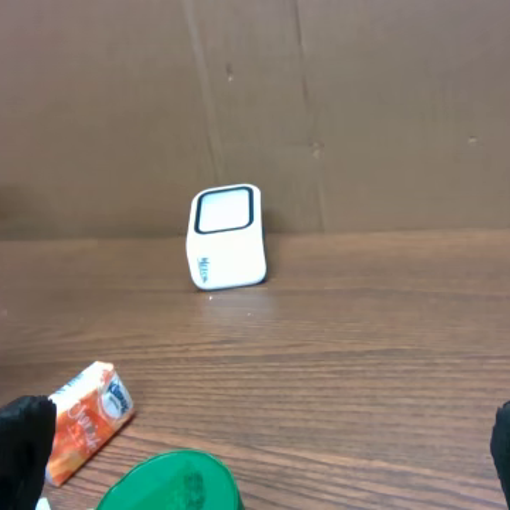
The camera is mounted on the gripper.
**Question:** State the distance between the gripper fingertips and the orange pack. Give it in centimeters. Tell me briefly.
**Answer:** The fingertips are 29cm from the orange pack.

